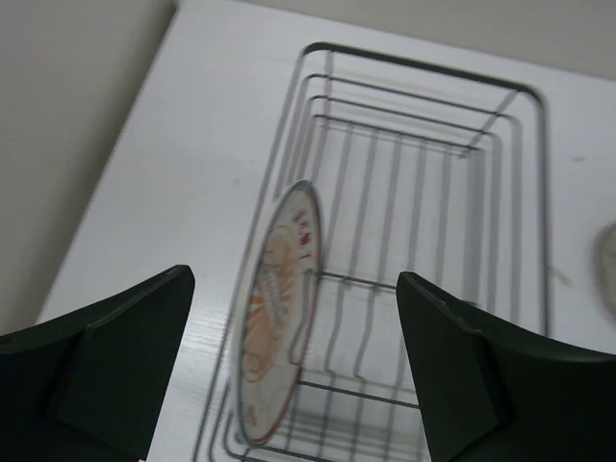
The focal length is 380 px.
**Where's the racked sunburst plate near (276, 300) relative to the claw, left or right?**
Left.

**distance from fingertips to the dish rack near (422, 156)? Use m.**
0.375 m.

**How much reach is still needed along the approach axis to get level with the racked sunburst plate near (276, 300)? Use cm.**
7.4 cm.

